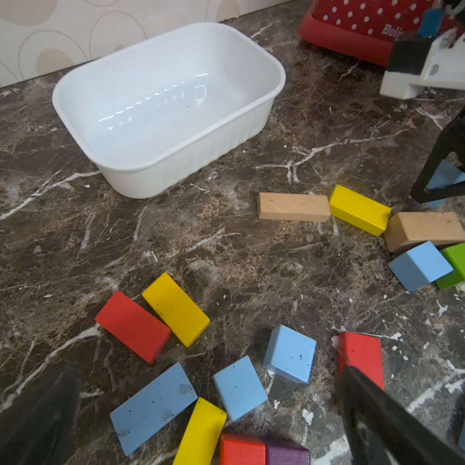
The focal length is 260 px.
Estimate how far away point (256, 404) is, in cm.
18.3
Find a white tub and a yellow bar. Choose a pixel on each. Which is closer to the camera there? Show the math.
White tub: pixel (158, 107), depth ~ 35.3 cm
Yellow bar: pixel (171, 302), depth ~ 22.9 cm
Comparison: 22.9 < 35.3
Answer: yellow bar
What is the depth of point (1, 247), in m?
0.265
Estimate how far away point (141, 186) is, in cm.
26.4
